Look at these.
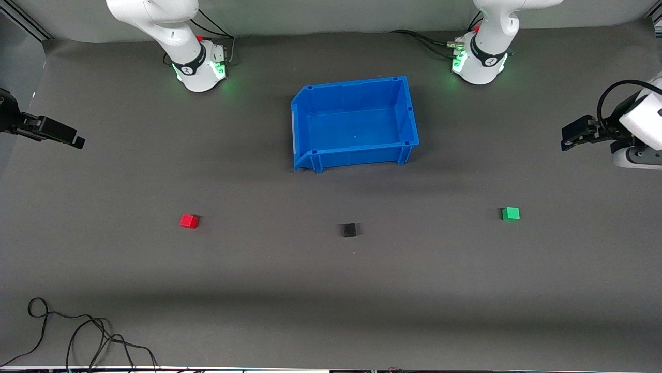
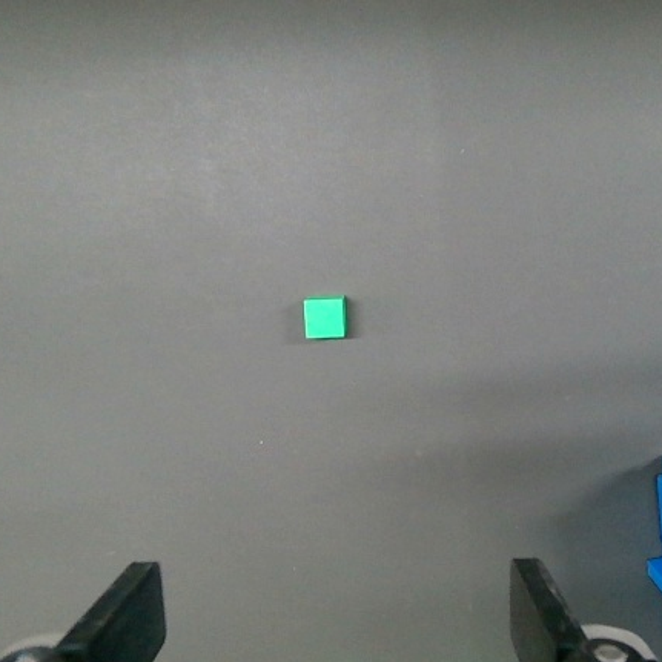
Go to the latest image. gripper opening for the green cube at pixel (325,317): 4.1cm.
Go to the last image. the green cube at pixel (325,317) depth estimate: 54.5cm.
